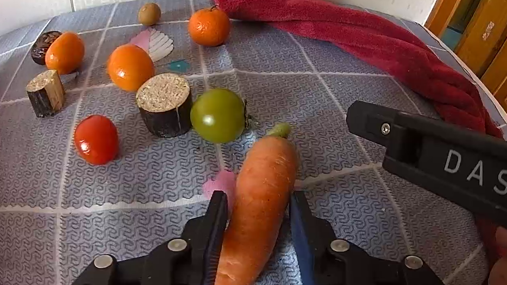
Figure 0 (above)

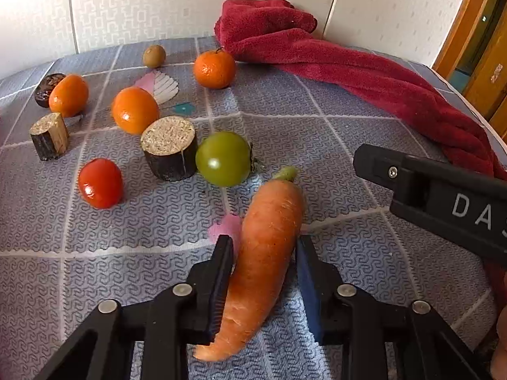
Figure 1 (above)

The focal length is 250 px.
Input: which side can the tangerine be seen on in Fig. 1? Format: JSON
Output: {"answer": "left"}
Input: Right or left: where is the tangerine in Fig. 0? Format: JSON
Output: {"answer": "left"}
